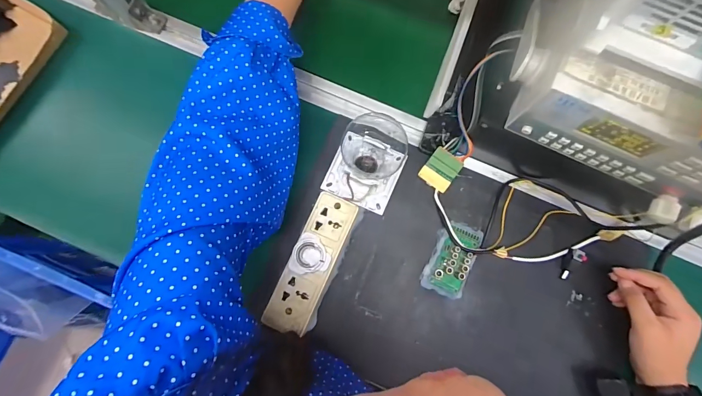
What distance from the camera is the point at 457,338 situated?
0.435 metres

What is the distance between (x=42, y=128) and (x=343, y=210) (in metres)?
0.459

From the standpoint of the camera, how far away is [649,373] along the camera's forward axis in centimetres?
38.1

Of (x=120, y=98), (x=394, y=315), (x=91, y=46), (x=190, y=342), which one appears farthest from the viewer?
(x=120, y=98)

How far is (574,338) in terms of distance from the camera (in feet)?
1.419

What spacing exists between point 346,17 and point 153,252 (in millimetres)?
530

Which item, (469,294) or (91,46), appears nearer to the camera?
(469,294)

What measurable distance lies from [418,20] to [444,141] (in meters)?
0.312

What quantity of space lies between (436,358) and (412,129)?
298mm

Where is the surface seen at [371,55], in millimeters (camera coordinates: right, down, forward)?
(39, -271, 667)

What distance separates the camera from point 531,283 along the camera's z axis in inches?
17.40

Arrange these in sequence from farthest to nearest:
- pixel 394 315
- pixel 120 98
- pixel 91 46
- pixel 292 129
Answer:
pixel 120 98 > pixel 91 46 > pixel 394 315 > pixel 292 129

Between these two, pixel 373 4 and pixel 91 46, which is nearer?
pixel 91 46

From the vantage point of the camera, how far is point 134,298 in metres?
0.242

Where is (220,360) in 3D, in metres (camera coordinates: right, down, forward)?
(-0.087, 0.108, 0.234)

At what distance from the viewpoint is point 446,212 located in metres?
0.454

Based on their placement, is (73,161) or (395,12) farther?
(395,12)

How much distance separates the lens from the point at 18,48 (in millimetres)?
500

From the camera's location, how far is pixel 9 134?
0.479 metres

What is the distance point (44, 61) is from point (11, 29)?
0.243 feet

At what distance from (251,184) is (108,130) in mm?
431

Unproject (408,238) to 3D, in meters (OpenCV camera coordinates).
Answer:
(0.074, 0.052, 0.452)

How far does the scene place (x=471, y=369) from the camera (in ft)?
1.419
